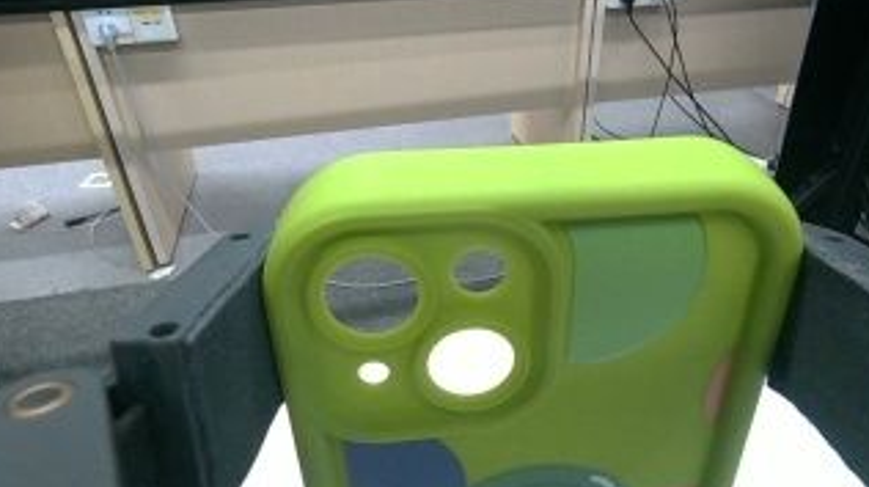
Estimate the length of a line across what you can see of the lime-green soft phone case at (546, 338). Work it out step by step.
Actual size ≈ 7.4 cm
Endpoints: (273, 338), (774, 338)
Apparent size = 774 - 273 = 501 px
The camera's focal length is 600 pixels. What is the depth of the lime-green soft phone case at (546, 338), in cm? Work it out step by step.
Depth = focal length × actual size / apparent size = 600 × 7.4 / 501 = 8.9 cm
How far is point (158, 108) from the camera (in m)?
1.40
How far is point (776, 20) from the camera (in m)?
1.66
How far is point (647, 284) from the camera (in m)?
0.09
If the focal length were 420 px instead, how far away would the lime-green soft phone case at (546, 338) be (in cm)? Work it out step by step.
Depth = focal length × actual size / apparent size = 420 × 7.4 / 501 = 6.2 cm
